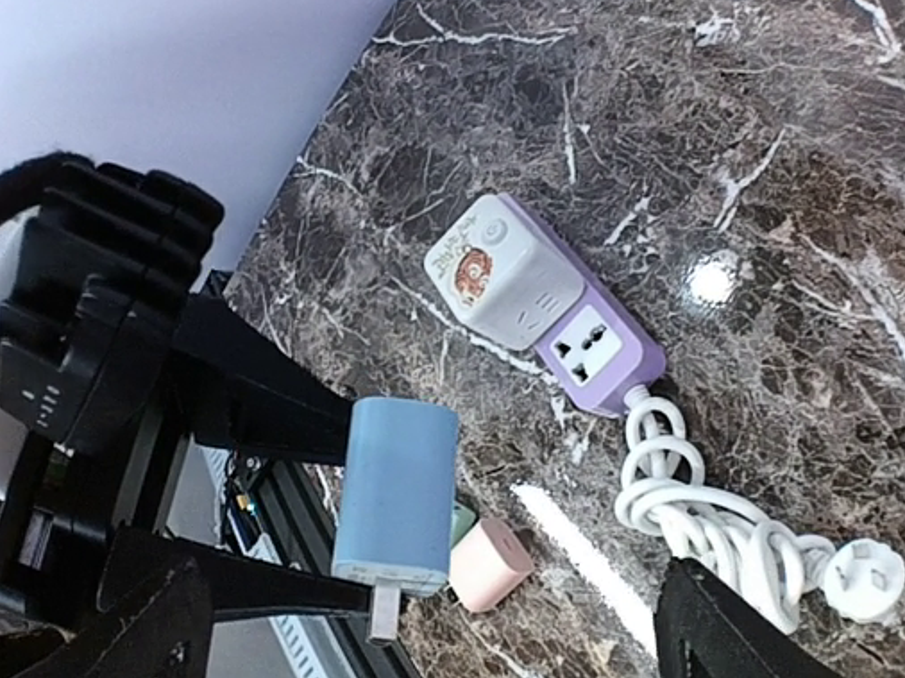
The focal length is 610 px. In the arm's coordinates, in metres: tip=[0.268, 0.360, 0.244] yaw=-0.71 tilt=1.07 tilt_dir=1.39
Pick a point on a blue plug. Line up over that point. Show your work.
Blue plug: pixel (392, 544)
Going straight down, the gripper lands at: (746, 539)
Gap right in the image: about -0.028 m
Gap up in the image: about 0.009 m
Image right, in the arm's axes = (cos(yaw), sin(yaw)) = (cos(-0.71), sin(-0.71)) = (0.758, -0.652)
Image up, in the arm's axes = (-sin(yaw), cos(yaw)) = (0.652, 0.758)
Move = gap right * image right + gap up * image up = -0.028 * (0.758, -0.652) + 0.009 * (0.652, 0.758) = (-0.015, 0.025) m
New position = tip + move = (0.268, 0.360) + (-0.015, 0.025) = (0.253, 0.385) m
Length of the move = sqrt((-0.015)^2 + 0.025^2) = 0.029 m
Lined up before the move (within 0.02 m)? 0.029 >= 0.02, so no
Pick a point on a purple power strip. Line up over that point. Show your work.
Purple power strip: pixel (639, 364)
Going straight down, the gripper lands at: (746, 539)
Gap right in the image: about -0.048 m
Gap up in the image: about 0.093 m
Image right, in the arm's axes = (cos(yaw), sin(yaw)) = (cos(-0.71), sin(-0.71)) = (0.758, -0.652)
Image up, in the arm's axes = (-sin(yaw), cos(yaw)) = (0.652, 0.758)
Move = gap right * image right + gap up * image up = -0.048 * (0.758, -0.652) + 0.093 * (0.652, 0.758) = (0.024, 0.102) m
New position = tip + move = (0.268, 0.360) + (0.024, 0.102) = (0.292, 0.462) m
Length of the move = sqrt(0.024^2 + 0.102^2) = 0.105 m
Lined up before the move (within 0.02 m)? 0.105 >= 0.02, so no
